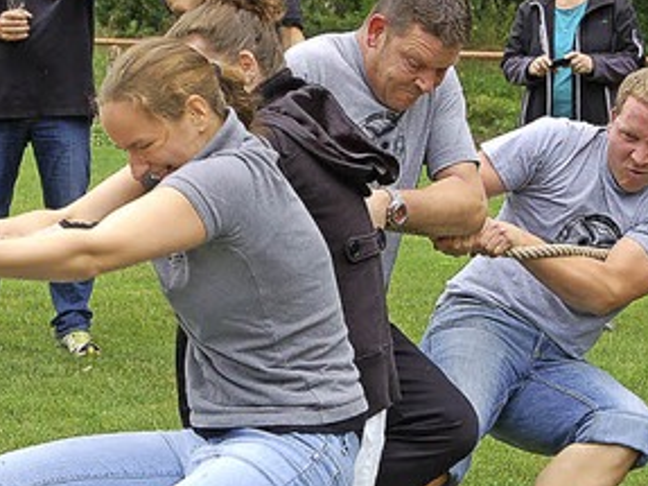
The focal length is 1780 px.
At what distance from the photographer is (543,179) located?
16.7 ft

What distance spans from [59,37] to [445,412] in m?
4.10

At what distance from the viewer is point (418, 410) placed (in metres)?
4.32

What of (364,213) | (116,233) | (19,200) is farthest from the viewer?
(19,200)

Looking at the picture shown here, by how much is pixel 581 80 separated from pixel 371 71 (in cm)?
460

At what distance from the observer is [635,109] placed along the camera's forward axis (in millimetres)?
4830

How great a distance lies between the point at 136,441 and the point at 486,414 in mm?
1338

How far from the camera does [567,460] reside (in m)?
4.76

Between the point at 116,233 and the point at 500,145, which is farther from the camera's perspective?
the point at 500,145

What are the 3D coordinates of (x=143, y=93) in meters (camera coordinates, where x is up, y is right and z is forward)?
(0.29, -0.35, 3.48)

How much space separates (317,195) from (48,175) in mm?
4255

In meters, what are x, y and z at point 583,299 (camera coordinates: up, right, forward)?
(-0.15, 0.70, 4.80)

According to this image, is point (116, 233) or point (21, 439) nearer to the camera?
point (116, 233)

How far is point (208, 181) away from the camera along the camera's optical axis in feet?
11.0

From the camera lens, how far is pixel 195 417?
362 centimetres

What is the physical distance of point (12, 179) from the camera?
7.99 metres

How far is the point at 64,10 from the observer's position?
26.1 ft

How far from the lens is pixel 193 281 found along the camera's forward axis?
3481mm

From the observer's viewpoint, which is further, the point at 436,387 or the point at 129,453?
the point at 436,387

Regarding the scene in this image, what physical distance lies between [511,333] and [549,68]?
14.5 ft

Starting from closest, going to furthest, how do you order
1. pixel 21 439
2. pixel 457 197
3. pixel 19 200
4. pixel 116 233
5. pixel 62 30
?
1. pixel 116 233
2. pixel 457 197
3. pixel 21 439
4. pixel 62 30
5. pixel 19 200

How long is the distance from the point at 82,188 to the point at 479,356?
3.45 meters

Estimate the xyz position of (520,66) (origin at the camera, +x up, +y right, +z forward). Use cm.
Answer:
(92, 103, 928)
